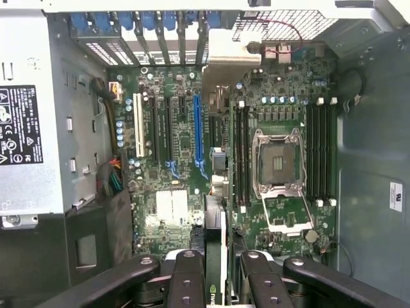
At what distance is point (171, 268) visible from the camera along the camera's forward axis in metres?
0.102

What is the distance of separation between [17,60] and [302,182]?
36.3cm

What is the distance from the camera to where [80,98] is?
0.263 meters

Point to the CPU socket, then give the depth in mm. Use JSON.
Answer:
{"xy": [278, 159], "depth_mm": 371}

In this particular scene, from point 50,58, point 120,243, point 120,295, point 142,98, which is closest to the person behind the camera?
point 120,295

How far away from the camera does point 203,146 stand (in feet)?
1.188

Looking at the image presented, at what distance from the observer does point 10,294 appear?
218mm

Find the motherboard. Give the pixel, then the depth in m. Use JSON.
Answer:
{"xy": [173, 159], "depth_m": 0.357}

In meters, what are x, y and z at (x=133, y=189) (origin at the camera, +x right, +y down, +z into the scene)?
(-0.101, 0.046, 0.359)

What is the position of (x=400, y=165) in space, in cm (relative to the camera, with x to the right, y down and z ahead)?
(20.7, 0.9, 26.4)

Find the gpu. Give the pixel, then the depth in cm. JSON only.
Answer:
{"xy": [216, 218], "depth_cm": 14.0}

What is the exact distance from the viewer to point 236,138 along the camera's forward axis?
364 mm

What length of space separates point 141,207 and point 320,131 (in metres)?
0.283

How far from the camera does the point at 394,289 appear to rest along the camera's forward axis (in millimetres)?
276

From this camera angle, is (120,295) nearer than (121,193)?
Yes

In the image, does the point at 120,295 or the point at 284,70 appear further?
the point at 284,70

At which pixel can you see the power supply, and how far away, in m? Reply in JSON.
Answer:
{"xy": [26, 122], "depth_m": 0.206}

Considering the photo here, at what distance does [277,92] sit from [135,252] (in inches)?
12.26

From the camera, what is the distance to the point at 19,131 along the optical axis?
8.12 inches

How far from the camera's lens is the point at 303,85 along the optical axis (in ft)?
1.200

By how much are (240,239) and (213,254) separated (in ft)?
0.054
